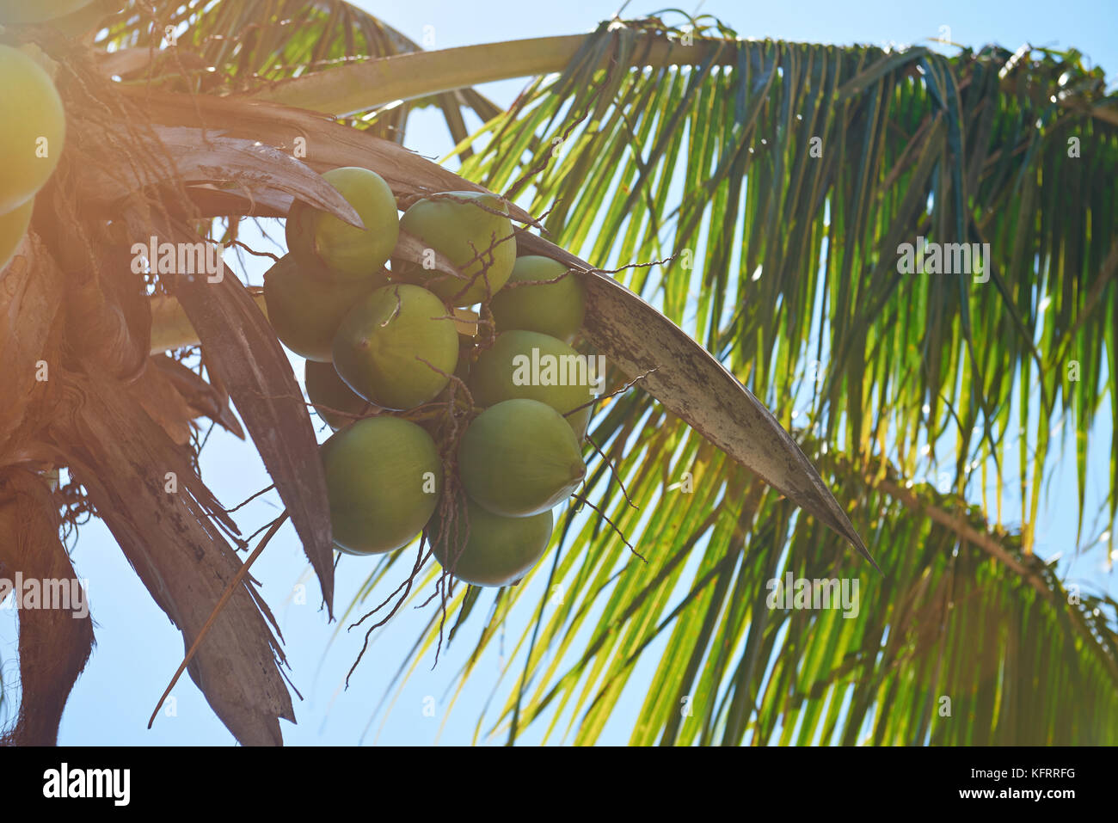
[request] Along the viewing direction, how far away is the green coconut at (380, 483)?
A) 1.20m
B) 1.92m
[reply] B)
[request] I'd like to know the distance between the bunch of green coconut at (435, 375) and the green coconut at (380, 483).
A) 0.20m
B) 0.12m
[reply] A)
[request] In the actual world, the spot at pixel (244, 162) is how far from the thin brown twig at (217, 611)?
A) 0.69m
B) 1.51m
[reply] A)
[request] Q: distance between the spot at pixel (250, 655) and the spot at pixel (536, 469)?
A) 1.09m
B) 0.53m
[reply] B)
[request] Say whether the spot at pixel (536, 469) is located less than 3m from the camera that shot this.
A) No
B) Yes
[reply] B)
